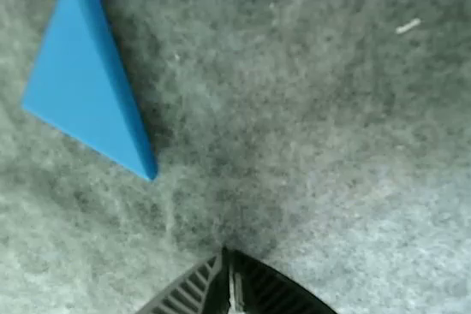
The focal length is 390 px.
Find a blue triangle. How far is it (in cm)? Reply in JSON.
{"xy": [90, 90], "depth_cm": 8.6}
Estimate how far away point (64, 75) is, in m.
0.085
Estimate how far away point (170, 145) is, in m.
0.102
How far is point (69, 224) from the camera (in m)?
0.117
